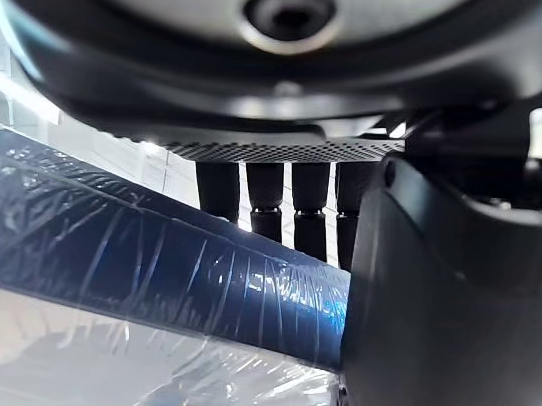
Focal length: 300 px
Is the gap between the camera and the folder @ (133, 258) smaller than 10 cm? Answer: yes
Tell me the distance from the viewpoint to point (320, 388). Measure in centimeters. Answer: 8.2 cm
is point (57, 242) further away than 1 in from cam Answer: yes
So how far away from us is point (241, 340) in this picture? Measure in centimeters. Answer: 7.4 cm
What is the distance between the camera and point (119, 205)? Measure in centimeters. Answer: 7.8 cm
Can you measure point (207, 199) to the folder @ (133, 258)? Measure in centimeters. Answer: 6.1 cm
